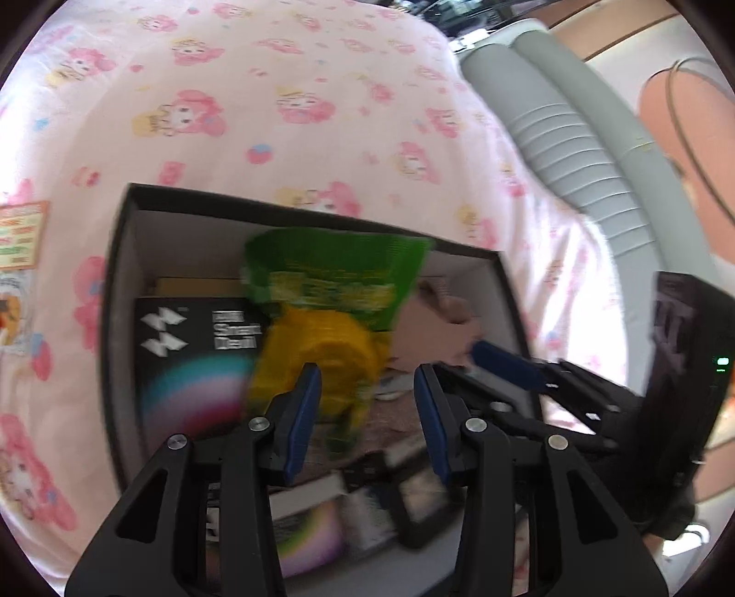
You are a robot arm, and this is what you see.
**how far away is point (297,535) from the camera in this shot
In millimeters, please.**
125 millimeters

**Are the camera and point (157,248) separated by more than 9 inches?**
no

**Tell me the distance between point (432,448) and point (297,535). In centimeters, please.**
12.4 centimeters

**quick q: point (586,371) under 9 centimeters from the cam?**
no

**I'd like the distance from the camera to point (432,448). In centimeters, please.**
7.9 centimeters

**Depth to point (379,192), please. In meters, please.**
0.318 meters

